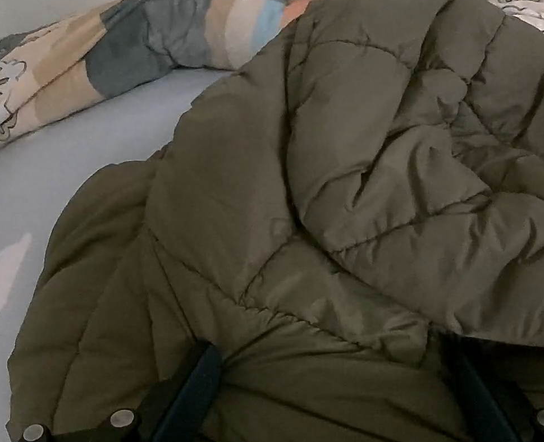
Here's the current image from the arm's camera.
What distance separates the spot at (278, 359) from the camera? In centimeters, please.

Roughly 9.9 centimeters.

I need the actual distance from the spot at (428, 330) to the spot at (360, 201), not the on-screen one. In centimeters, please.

Roughly 4.5 centimeters.

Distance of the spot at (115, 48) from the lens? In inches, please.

Roughly 15.7 inches.

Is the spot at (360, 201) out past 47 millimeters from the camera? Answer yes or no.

Yes.

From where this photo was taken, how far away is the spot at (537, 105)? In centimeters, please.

Roughly 11.3 centimeters.

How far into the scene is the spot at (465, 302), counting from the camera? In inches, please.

Roughly 3.3 inches.

